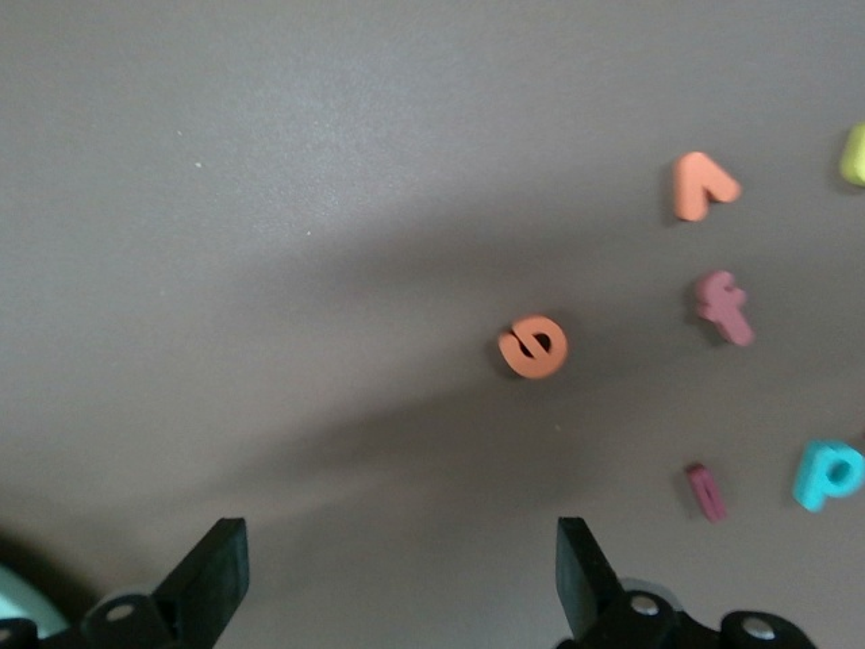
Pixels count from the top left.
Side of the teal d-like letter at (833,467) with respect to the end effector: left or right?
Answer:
right
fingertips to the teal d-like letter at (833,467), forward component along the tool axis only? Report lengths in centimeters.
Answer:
approximately 7.4 cm
